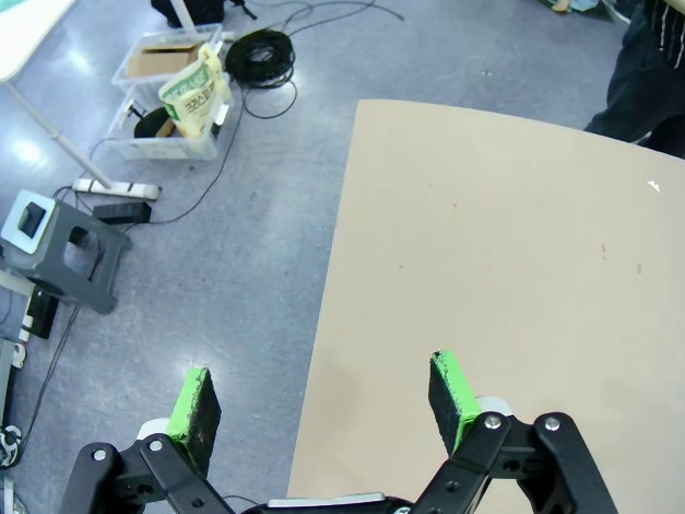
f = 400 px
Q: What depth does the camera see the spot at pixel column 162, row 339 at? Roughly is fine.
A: approximately 139 centimeters
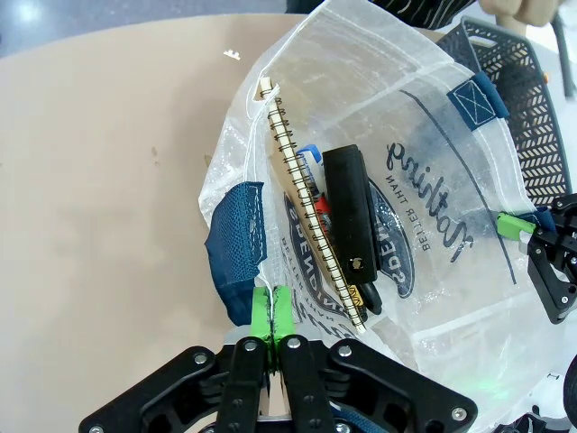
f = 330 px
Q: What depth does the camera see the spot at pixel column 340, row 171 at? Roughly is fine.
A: approximately 29 centimeters
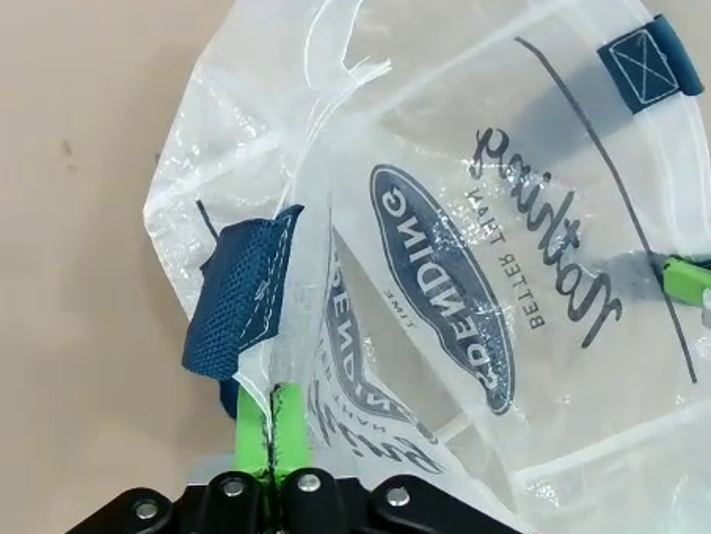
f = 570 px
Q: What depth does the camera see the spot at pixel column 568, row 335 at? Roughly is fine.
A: approximately 31 centimeters
